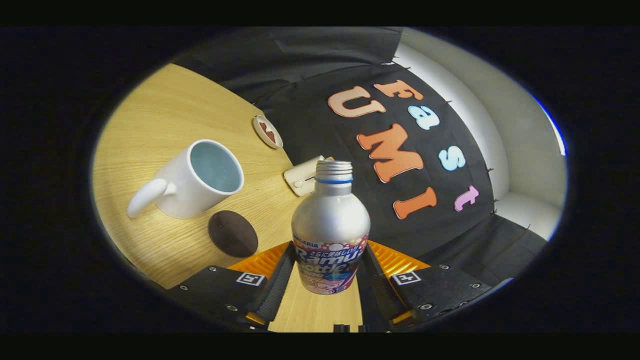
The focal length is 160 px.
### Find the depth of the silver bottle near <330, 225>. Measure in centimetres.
Approximately 10.6 centimetres.

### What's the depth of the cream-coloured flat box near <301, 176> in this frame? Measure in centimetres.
Approximately 65.0 centimetres.

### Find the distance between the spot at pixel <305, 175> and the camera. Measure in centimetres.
Approximately 65.2 centimetres.

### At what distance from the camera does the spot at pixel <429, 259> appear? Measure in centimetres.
Approximately 73.8 centimetres.

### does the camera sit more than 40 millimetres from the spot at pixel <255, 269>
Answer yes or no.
Yes.

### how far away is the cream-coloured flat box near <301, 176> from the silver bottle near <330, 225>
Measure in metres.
Approximately 0.557 metres.

